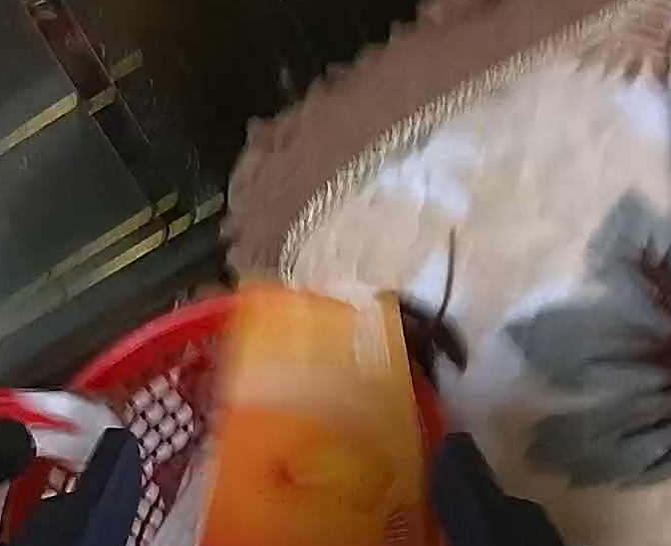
quick q: the spot at pixel <174, 476> under 54 cm from the cam?
Answer:
Yes
Estimate the distance that separates the spot at pixel <174, 476> and the spot at pixel <260, 205>. Roughly is fine.
Answer:
Approximately 19 cm.
Estimate the camera's range to the spot at pixel <635, 296>. Roughly is fine.
Answer:
I'd estimate 22 cm.
Is distance camera to the spot at pixel <257, 104> smaller than 100 cm?
Answer:
Yes
i need the depth for the spot at pixel <260, 205>
Roughly is fine.
Answer:
42 cm or so.
Quick one: the spot at pixel <102, 52> or the spot at pixel <412, 139>, which is farther out from the camera?
Answer:
The spot at pixel <102, 52> lies farther out.
What distance separates the spot at pixel <638, 137> from the camera? Roughly is fine.
Answer:
Depth: 27 cm.
How much is the distance from the spot at pixel <412, 139> to the spot at pixel <638, 137>? Roughly is fine.
Answer:
I'd say 13 cm.
